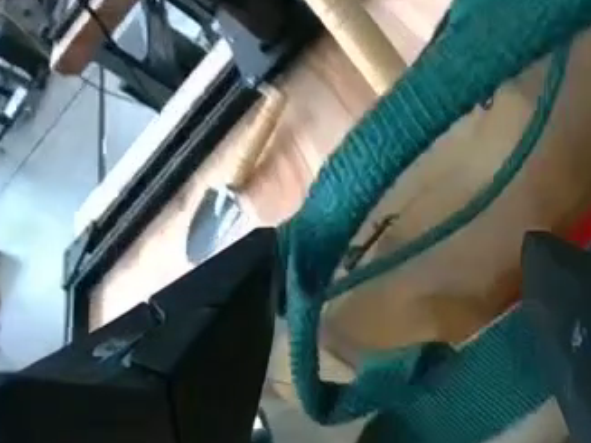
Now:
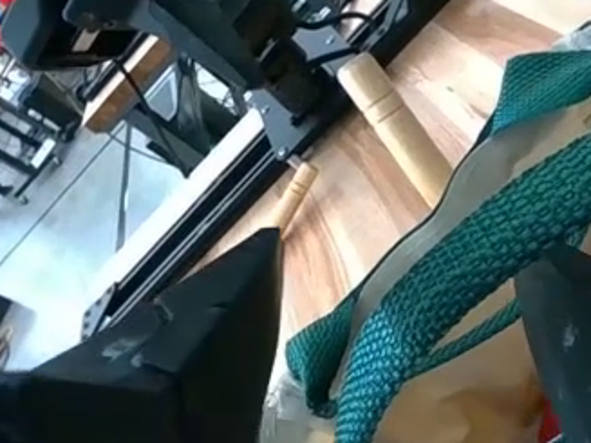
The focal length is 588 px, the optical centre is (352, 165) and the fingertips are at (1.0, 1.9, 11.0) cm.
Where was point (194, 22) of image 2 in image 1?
out of view
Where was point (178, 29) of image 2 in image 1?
out of view
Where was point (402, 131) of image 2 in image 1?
[362, 36]
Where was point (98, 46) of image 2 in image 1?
out of view
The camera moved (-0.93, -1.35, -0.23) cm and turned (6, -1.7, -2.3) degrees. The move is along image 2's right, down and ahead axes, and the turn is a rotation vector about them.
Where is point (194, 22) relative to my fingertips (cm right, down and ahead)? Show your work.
Same point in image 1: out of view, so can't triangulate
Depth ≈ 23.6 cm
Right of the camera = (x - centre x) × depth / focal length = (194 - 352) × 23.6 / 588 = -6.3 cm
Down from the camera = (y - centre y) × depth / focal length = (22 - 165) × 23.6 / 588 = -5.7 cm
From the fingertips = (right, down, depth) - fingertips = (-6.3, -5.7, 23.6) - (1.0, 1.9, 11.0) = (-7.3, -7.6, 12.6) cm
Between the fingers? no
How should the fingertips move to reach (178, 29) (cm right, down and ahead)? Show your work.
Same point in image 1: out of view, so can't triangulate
Depth ≈ 23.3 cm
Right of the camera = (x - centre x) × depth / focal length = (178 - 352) × 23.3 / 588 = -6.9 cm
Down from the camera = (y - centre y) × depth / focal length = (29 - 165) × 23.3 / 588 = -5.4 cm
From the fingertips = (right, down, depth) - fingertips = (-6.9, -5.4, 23.3) - (1.0, 1.9, 11.0) = (-7.9, -7.3, 12.3) cm
Between the fingers? no
